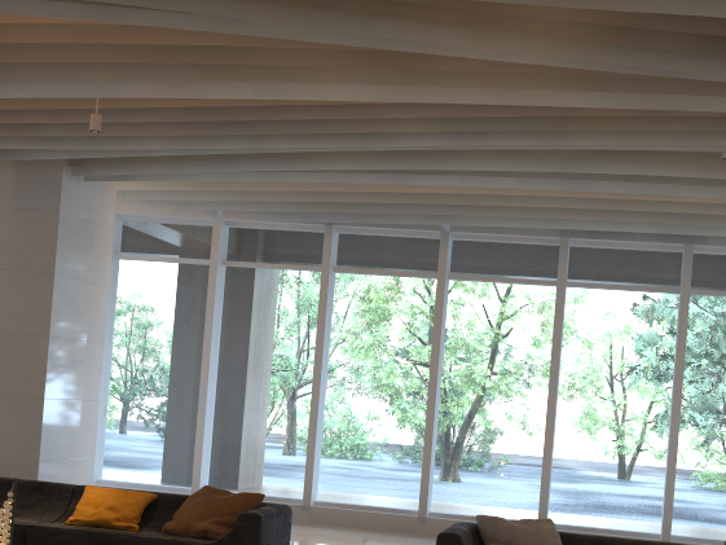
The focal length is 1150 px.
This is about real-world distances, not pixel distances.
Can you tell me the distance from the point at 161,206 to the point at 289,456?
133 inches

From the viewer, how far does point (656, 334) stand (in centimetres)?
1288

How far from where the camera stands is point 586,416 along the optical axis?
1293cm

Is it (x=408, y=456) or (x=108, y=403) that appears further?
(x=108, y=403)

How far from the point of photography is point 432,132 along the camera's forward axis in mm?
9022

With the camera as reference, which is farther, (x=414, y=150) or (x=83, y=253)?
(x=83, y=253)

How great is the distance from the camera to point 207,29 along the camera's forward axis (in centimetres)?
668

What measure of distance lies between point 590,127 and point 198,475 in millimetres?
7203

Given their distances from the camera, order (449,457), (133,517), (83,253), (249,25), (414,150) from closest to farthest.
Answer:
(249,25) < (133,517) < (414,150) < (83,253) < (449,457)

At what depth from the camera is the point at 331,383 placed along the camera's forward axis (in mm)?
13619

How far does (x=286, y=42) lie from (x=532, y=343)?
252 inches

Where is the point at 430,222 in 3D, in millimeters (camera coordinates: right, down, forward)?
(755, -555, 12927)

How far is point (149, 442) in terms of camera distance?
14015 millimetres

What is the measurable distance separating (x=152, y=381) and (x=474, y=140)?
668 cm

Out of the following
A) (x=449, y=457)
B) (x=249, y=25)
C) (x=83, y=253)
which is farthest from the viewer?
(x=449, y=457)

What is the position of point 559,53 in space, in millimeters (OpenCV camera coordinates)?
(1102, -1213, 6536)

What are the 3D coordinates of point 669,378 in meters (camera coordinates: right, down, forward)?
(3.47, 1.19, 12.79)

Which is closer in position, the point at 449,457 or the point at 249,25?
the point at 249,25

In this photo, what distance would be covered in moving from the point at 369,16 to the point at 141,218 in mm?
8377

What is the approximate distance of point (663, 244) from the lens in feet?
42.1

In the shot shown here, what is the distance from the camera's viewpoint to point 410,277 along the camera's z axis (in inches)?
534

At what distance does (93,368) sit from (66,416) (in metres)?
0.75

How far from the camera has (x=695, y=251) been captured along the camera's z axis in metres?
12.9
